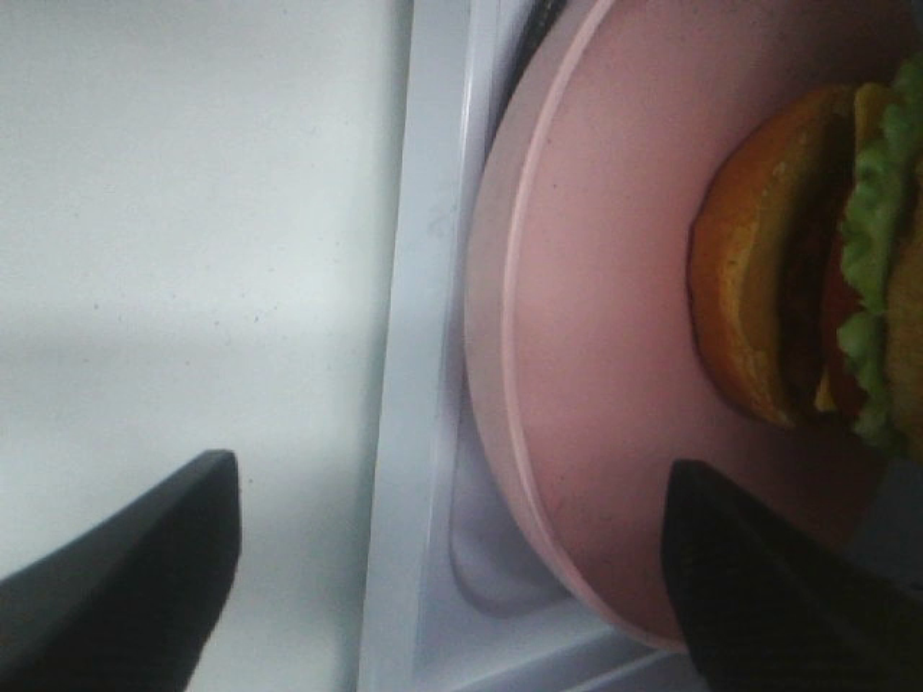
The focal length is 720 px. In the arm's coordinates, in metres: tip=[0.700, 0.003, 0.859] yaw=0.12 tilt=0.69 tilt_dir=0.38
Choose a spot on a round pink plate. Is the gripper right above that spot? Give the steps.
Round pink plate: pixel (606, 332)
Where the gripper would land: (232, 380)
Error right in the picture: about 0.078 m
Error up in the picture: about 0.014 m
Picture right, in the arm's axes = (cos(yaw), sin(yaw)) = (cos(0.12), sin(0.12)) = (0.993, 0.120)
Picture up, in the arm's axes = (-sin(yaw), cos(yaw)) = (-0.120, 0.993)
Move = error right * picture right + error up * picture up = 0.078 * (0.993, 0.120) + 0.014 * (-0.120, 0.993) = (0.076, 0.023) m
Target = tip + move = (0.700, 0.003) + (0.076, 0.023) = (0.776, 0.026) m
Distance to move = sqrt(0.076^2 + 0.023^2) = 0.079 m
Lined up (within 0.02 m)? 0.079 >= 0.02, so no
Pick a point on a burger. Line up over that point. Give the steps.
Burger: pixel (808, 276)
Where the gripper would land: (232, 380)
Error right in the picture: about 0.116 m
Error up in the picture: about 0.030 m
Picture right, in the arm's axes = (cos(yaw), sin(yaw)) = (cos(0.12), sin(0.12)) = (0.993, 0.120)
Picture up, in the arm's axes = (-sin(yaw), cos(yaw)) = (-0.120, 0.993)
Move = error right * picture right + error up * picture up = 0.116 * (0.993, 0.120) + 0.030 * (-0.120, 0.993) = (0.112, 0.044) m
Target = tip + move = (0.700, 0.003) + (0.112, 0.044) = (0.812, 0.047) m
Distance to move = sqrt(0.112^2 + 0.044^2) = 0.120 m
Lined up before moving (within 0.02 m)? 0.120 >= 0.02, so no
